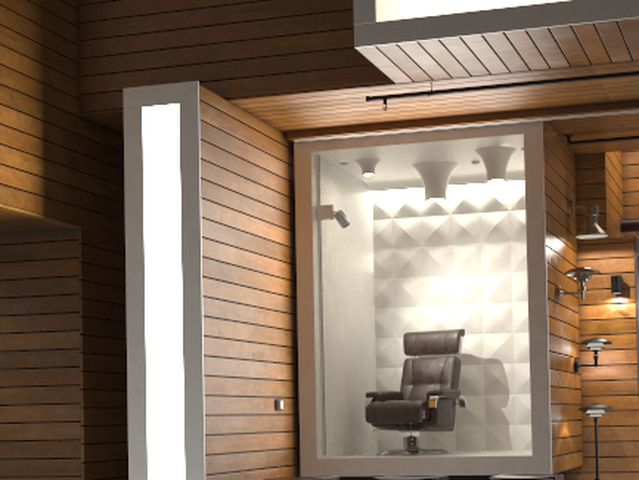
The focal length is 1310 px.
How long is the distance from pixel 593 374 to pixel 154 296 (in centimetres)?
432

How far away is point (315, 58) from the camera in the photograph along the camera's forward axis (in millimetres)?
9313

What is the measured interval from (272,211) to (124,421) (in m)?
1.99

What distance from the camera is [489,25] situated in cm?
795

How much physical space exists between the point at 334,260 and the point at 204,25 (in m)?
2.37

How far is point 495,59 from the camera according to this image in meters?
8.53

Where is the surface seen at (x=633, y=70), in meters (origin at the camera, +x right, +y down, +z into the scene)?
(2.11, -1.13, 8.81)

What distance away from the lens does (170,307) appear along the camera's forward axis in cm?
892

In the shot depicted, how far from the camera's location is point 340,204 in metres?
11.2

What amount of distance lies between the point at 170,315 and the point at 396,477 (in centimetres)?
190

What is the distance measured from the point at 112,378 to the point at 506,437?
3602 mm

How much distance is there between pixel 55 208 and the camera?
9455mm

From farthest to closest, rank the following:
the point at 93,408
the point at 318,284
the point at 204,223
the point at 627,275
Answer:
the point at 627,275
the point at 318,284
the point at 93,408
the point at 204,223

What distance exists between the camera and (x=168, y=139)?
9.07m

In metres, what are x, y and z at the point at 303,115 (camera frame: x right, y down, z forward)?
(-0.12, -0.93, 10.01)

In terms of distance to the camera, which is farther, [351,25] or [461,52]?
[351,25]

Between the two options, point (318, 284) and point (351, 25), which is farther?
point (318, 284)

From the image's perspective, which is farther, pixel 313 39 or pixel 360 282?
pixel 360 282

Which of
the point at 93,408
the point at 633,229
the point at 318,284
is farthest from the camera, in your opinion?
the point at 633,229

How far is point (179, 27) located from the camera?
9697 mm

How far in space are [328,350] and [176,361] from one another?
2.12 meters

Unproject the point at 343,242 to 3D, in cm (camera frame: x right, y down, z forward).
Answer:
(20, 3, 1124)

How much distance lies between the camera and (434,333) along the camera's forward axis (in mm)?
11380
